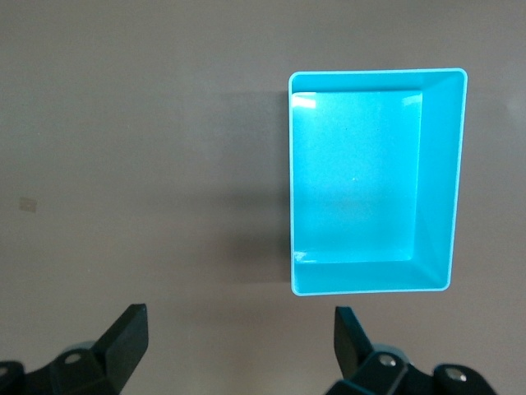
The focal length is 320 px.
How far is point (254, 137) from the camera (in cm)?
53.3
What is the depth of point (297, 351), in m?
0.599
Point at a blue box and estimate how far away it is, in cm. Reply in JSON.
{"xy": [376, 135], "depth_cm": 53.4}
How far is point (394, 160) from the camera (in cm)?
54.2
